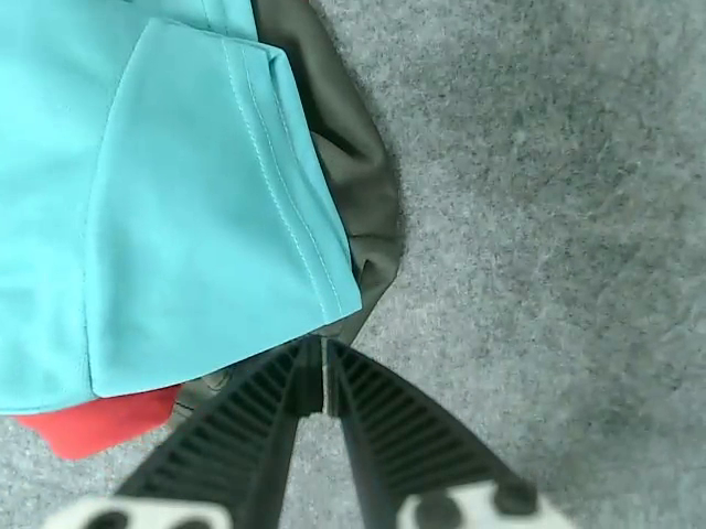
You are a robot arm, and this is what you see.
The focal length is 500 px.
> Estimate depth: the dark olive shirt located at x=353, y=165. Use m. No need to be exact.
It's about 0.21m away.
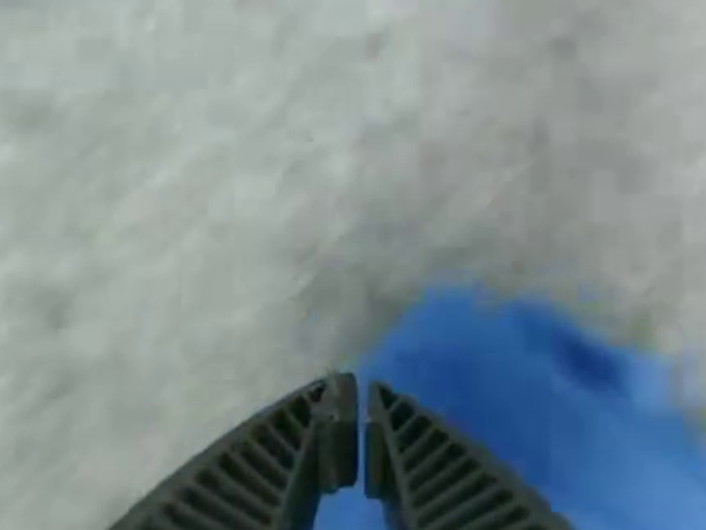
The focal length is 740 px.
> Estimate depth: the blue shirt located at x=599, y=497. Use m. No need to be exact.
It's about 0.16m away.
